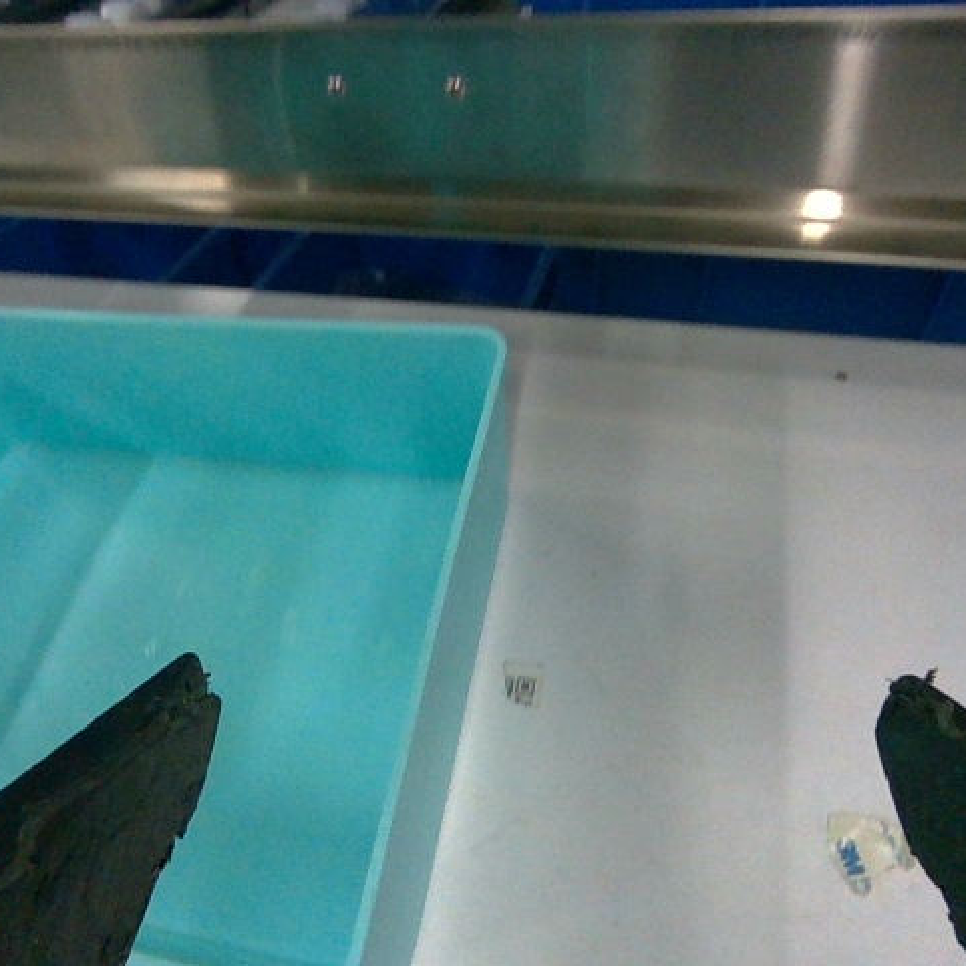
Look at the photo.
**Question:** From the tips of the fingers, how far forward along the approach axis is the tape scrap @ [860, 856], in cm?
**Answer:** 11.9 centimetres in the pointing direction.

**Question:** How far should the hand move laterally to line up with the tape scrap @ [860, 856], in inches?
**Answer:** Maybe 5.2 inches to the right.

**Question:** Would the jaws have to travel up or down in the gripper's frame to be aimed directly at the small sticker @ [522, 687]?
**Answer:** It's down in the gripper's frame.

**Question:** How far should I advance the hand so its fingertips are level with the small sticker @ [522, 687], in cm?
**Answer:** About 18.6 centimetres.

